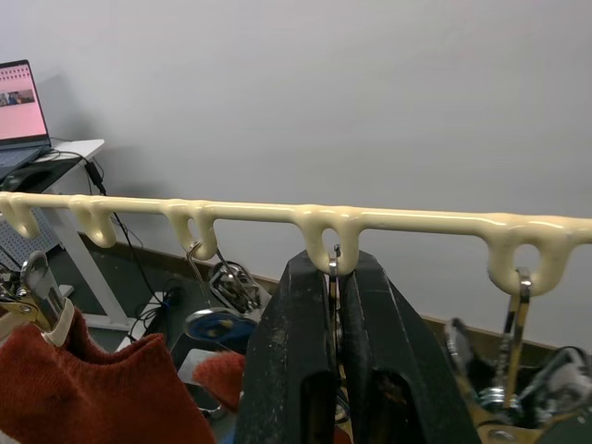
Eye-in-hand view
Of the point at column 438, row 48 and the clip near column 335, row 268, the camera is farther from the point at column 438, row 48.
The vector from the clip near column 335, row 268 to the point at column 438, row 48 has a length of 0.678m.
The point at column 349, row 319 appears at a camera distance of 0.073m.
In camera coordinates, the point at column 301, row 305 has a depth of 0.071m.
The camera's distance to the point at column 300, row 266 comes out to 0.085m.
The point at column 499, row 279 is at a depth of 0.079m.
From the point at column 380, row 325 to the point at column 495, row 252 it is 0.031m.
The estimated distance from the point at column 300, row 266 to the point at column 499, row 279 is 0.044m.
